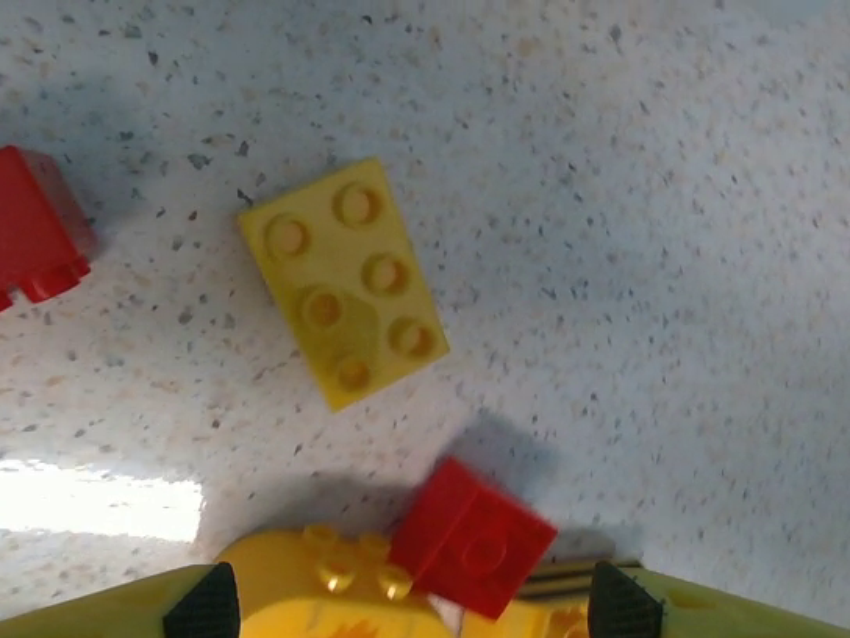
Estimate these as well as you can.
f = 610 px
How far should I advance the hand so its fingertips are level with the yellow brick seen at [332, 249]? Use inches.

2.2 inches.

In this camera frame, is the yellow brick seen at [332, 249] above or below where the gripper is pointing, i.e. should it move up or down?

Up.

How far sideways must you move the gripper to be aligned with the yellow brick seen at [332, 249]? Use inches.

0.7 inches to the left.

